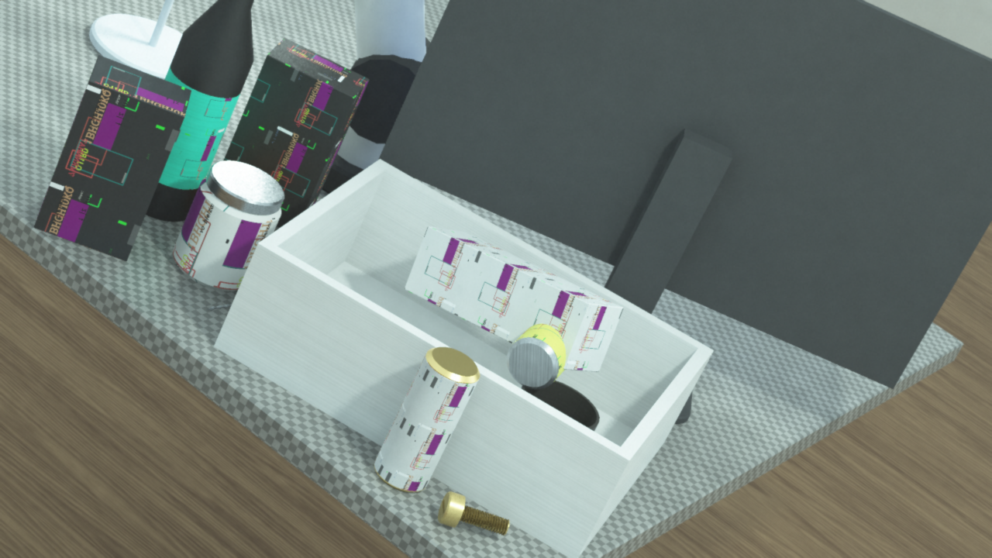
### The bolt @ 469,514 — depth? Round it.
The distance between the camera and the bolt @ 469,514 comes out to 2.2 metres.

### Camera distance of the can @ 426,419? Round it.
The can @ 426,419 has a depth from the camera of 2.2 metres.

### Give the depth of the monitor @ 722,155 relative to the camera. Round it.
Judging by eye, the monitor @ 722,155 is 2.5 metres from the camera.

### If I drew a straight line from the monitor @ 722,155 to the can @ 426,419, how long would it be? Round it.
The monitor @ 722,155 and the can @ 426,419 sit about 0.5 metres from each other.

